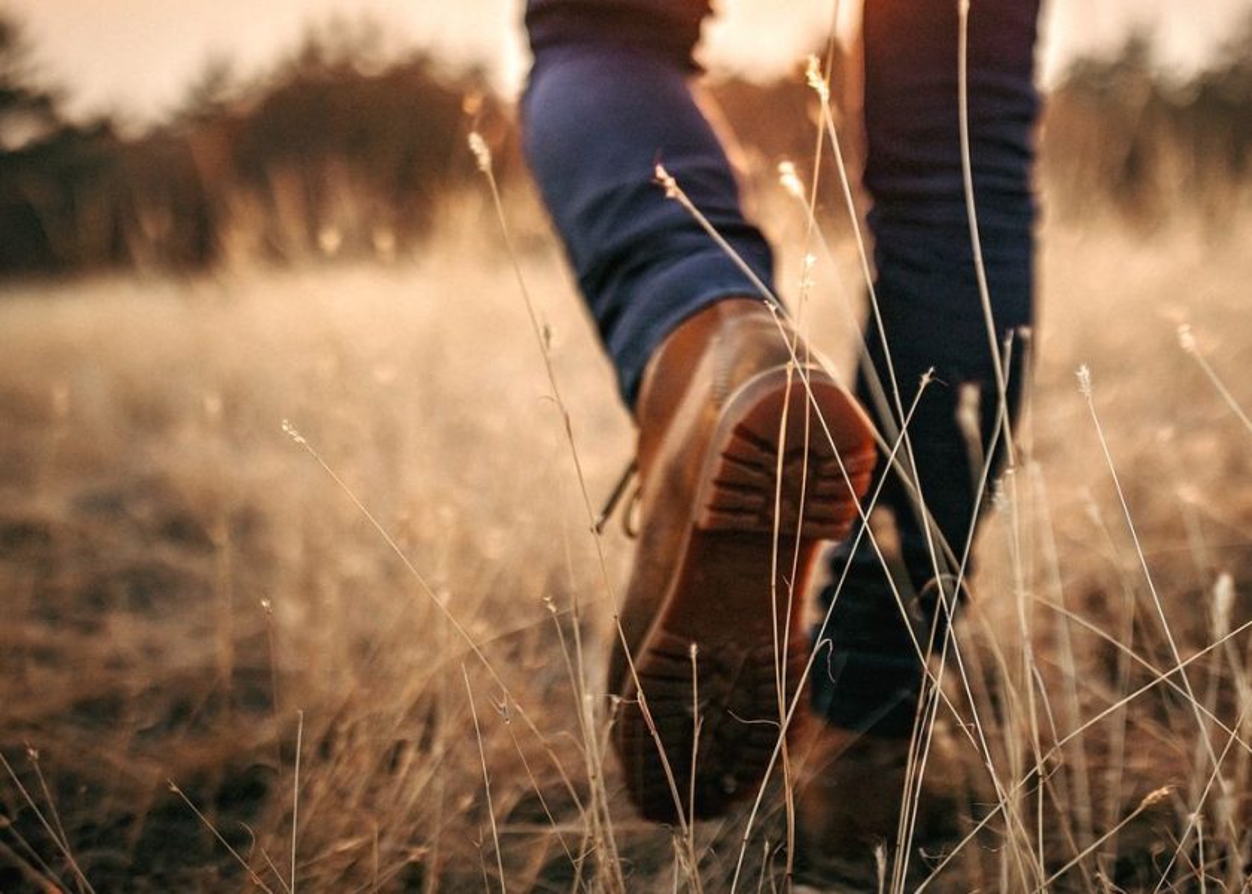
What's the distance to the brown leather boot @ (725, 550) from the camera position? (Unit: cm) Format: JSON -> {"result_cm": 96.6}
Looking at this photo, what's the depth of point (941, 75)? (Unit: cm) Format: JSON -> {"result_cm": 105.1}
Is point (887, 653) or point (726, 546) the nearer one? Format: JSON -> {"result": "point (726, 546)"}
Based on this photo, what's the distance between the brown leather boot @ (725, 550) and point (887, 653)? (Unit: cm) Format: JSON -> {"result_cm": 20.5}
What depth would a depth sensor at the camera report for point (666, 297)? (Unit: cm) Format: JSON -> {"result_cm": 102.2}
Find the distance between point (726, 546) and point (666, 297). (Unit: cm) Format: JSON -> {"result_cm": 15.8}
